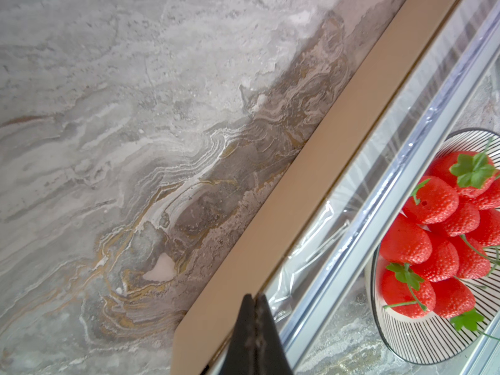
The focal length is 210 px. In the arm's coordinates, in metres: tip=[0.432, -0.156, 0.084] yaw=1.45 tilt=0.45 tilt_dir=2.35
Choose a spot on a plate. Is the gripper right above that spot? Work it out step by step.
Plate: at (425, 341)
Where the gripper would land: (242, 273)
Offset right in the image ≈ 0.187 m
Offset up in the image ≈ -0.106 m
Image right, in the arm's axes = (cos(yaw), sin(yaw)) = (cos(1.45), sin(1.45)) = (0.121, 0.993)
Image up, in the arm's axes = (-sin(yaw), cos(yaw)) = (-0.993, 0.121)
Move = offset right × image right + offset up × image up = 0.187 × (0.121, 0.993) + (-0.106) × (-0.993, 0.121) = (0.128, 0.173) m
New position = tip + move = (0.432, -0.156) + (0.128, 0.173) = (0.560, 0.017) m
Distance to move = √(0.128² + 0.173²) = 0.215 m
Lined up (within 0.02 m)? 0.215 ≥ 0.02, so no
